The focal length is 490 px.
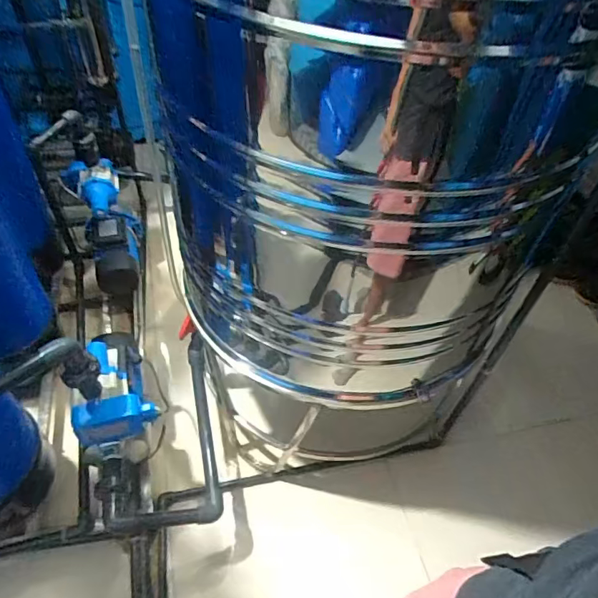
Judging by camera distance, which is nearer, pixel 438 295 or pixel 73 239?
pixel 438 295

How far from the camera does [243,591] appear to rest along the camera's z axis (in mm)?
1097

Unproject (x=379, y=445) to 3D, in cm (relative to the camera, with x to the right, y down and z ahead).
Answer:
(20.7, 37.6, 125.5)

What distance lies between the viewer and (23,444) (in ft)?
3.423

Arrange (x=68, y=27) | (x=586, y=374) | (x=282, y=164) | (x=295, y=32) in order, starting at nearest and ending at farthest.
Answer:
(x=295, y=32), (x=282, y=164), (x=68, y=27), (x=586, y=374)

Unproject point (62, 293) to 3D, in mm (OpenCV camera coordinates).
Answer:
(-775, -18, 1598)

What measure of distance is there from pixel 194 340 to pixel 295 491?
1.578ft

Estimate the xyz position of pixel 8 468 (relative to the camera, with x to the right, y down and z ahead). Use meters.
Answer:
(-0.604, 0.352, 1.015)

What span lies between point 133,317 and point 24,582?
763 mm

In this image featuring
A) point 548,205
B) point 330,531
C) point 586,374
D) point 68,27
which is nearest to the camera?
point 548,205

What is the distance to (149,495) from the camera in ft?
3.977

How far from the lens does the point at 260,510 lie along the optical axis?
48.10 inches

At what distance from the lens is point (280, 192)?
2.300 ft

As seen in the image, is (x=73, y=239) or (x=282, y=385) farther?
(x=73, y=239)

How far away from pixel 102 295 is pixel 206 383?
493mm

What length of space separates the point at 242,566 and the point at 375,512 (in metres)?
0.360

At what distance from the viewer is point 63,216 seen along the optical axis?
1646 mm

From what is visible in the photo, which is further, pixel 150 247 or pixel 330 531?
pixel 150 247

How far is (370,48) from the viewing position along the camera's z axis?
20.33 inches

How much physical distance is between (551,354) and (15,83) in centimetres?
196.2

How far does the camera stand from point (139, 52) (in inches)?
30.06

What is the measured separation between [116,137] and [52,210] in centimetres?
40.1

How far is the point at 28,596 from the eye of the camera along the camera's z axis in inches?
43.90
